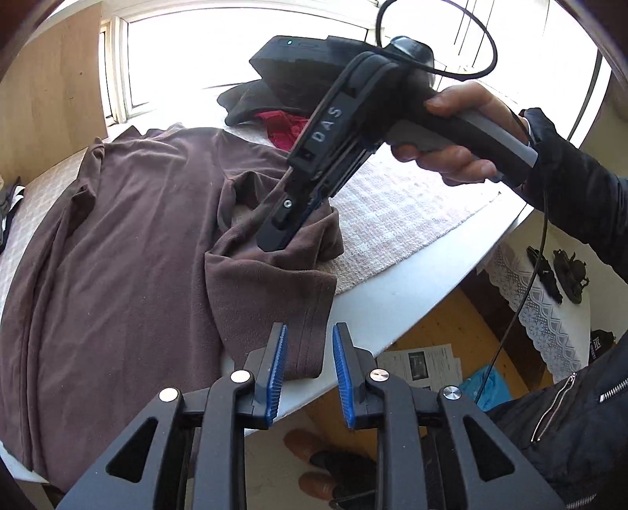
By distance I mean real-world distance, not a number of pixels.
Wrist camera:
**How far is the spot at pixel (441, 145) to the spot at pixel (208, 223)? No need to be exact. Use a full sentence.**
Taking depth into account, the spot at pixel (441, 145) and the spot at pixel (208, 223) are 23 centimetres apart.

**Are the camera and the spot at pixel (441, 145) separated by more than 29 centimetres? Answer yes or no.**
no

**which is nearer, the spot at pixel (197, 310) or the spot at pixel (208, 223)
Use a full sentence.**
Between the spot at pixel (197, 310) and the spot at pixel (208, 223), the lens is nearest to the spot at pixel (197, 310).

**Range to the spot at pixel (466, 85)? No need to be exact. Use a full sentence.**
Seen from the camera, the spot at pixel (466, 85) lies at a depth of 10 centimetres.

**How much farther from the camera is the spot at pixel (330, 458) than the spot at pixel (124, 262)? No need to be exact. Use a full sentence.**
Along the optical axis, the spot at pixel (330, 458) is offset behind the spot at pixel (124, 262) by 40 centimetres.

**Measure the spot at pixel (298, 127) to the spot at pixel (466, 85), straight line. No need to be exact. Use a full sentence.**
The distance from the spot at pixel (298, 127) to the spot at pixel (466, 85) is 33 centimetres.

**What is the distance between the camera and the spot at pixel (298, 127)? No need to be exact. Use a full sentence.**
From the lens, the spot at pixel (298, 127) is about 38 centimetres away.

